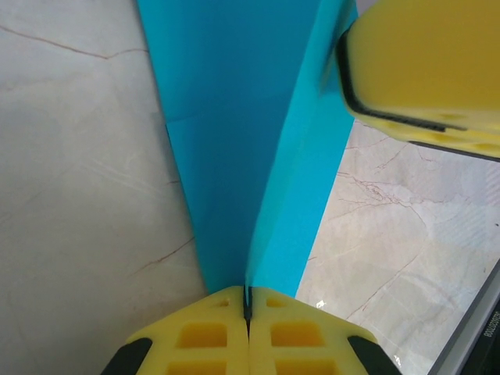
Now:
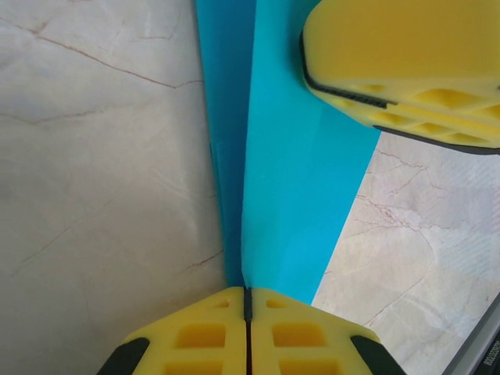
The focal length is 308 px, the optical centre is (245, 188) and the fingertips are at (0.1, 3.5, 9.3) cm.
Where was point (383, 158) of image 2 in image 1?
[366, 130]
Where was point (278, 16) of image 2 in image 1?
out of view
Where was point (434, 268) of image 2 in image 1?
[429, 244]
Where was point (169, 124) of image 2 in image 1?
[105, 101]
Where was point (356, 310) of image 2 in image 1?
[347, 295]
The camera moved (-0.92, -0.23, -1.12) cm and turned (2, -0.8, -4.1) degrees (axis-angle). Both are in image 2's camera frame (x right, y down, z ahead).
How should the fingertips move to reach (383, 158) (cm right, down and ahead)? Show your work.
Match in image 1: (366, 130)
Lens distortion: small
Corrected for the turn = (366, 130) rotated by (-2, 0.8, 4.1) degrees = (374, 150)
Disparity in x = 374 − 383 = -9 px, too small to triangulate
Depth by eye ≈ 14.9 cm
Right of the camera = (x − centre x) × depth ÷ focal length = (383 − 245) × 14.9 ÷ 308 = 6.7 cm
Down from the camera = (y − centre y) × depth ÷ focal length = (158 − 188) × 14.9 ÷ 308 = -1.5 cm
From the fingertips = (right, down, depth) − fingertips = (6.7, -1.5, 14.9) − (0.1, 3.5, 9.3) = (6.6, -5.0, 5.6) cm
If I closed now, would that point be between the fingertips? no
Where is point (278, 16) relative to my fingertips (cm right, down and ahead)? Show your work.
Match in image 1: out of view, so can't triangulate
Depth by eye ≈ 8.3 cm
Right of the camera = (x − centre x) × depth ÷ focal length = (278 − 245) × 8.3 ÷ 308 = 0.9 cm
Down from the camera = (y − centre y) × depth ÷ focal length = (16 − 188) × 8.3 ÷ 308 = -4.6 cm
From the fingertips = (right, down, depth) − fingertips = (0.9, -4.6, 8.3) − (0.1, 3.5, 9.3) = (0.8, -8.1, -1.0) cm
If I closed now, would that point be between the fingertips? no
